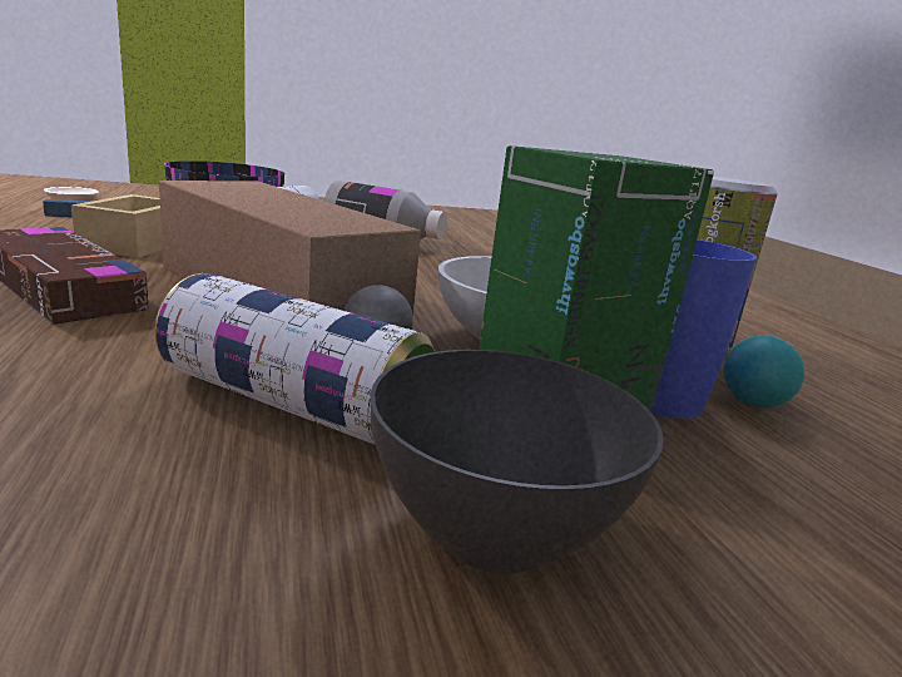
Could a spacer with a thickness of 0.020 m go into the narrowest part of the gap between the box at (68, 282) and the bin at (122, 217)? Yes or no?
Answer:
Yes.
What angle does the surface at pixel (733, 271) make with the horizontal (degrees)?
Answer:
90°.
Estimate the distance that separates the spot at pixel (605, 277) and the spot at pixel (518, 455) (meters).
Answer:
0.085 m.
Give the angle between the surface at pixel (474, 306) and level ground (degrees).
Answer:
73°.
